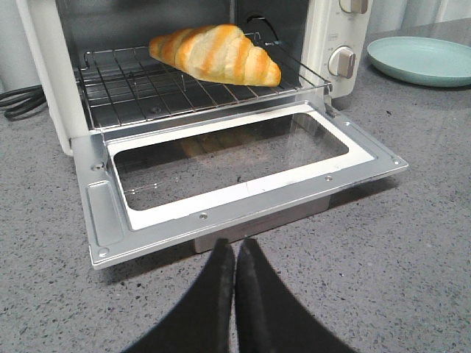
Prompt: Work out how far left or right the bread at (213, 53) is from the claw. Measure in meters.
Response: left 0.017 meters

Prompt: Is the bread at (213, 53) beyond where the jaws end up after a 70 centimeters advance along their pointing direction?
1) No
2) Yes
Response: 1

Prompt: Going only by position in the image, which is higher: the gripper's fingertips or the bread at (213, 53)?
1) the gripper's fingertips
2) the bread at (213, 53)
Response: 2

